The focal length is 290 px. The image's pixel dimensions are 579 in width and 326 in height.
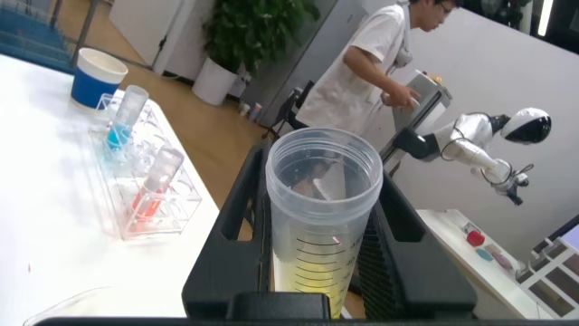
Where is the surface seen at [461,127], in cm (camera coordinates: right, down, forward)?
(98.4, -21.9, 164.4)

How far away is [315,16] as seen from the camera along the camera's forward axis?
2.993m

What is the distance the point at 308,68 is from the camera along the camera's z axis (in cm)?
335.5

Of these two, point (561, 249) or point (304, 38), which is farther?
point (304, 38)

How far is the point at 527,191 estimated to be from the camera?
7.960 feet

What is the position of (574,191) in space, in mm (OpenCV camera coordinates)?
(2203, 194, 2227)

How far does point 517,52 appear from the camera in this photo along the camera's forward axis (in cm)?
251.4

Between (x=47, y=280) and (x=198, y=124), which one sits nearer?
(x=47, y=280)

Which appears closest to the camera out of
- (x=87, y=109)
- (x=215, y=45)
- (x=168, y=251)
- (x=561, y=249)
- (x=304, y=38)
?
(x=168, y=251)

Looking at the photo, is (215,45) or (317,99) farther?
(215,45)

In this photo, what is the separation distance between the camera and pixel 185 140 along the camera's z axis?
2198 mm

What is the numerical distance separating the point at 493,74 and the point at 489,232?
55.60 inches

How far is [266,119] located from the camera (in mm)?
3543

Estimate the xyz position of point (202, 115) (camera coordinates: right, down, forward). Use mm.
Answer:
(-805, -479, 2775)

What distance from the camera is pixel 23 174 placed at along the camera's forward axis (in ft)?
1.181

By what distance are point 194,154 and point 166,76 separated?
1373 mm

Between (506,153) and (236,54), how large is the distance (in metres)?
2.587

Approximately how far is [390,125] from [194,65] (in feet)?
7.346

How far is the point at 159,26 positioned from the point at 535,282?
348.7 centimetres

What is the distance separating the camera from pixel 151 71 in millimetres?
2937

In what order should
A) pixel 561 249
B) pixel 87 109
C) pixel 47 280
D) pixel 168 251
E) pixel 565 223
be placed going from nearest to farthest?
pixel 47 280 → pixel 168 251 → pixel 87 109 → pixel 561 249 → pixel 565 223

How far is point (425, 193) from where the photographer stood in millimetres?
2970

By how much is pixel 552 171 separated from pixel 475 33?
138.9 cm
